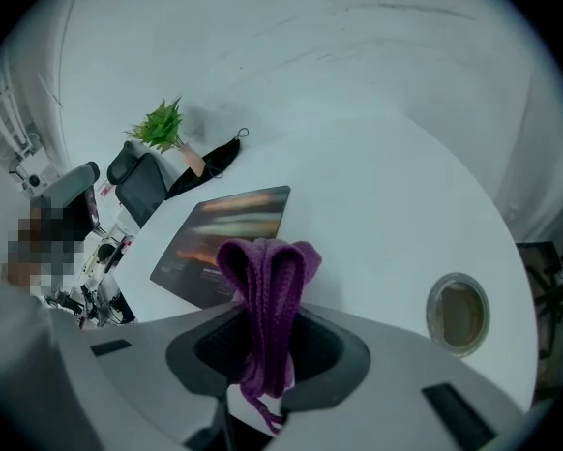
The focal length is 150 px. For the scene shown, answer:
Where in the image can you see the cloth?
(268,269)

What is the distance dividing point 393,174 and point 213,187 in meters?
0.40

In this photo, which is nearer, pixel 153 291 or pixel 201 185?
pixel 153 291

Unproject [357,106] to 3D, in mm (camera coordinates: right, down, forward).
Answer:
(220, -340, 329)

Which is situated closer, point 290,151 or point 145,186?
point 290,151

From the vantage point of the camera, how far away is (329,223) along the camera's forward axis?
6.62 inches

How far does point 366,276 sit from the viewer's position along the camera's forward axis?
0.12 metres

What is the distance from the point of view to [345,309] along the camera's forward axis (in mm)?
109

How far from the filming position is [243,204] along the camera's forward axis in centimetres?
24.6

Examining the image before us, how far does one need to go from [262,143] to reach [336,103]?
0.27m

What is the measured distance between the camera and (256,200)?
0.24 metres

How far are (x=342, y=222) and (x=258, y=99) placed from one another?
46.5 cm

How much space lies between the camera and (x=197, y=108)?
0.41 meters

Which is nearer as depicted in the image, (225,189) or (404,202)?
(404,202)

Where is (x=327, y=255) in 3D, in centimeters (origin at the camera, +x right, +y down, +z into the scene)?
(4.7, 3.1, 14.5)

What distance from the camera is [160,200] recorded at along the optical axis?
0.74 meters

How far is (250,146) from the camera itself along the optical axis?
1.655 ft

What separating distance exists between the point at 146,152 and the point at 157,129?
1.797 ft
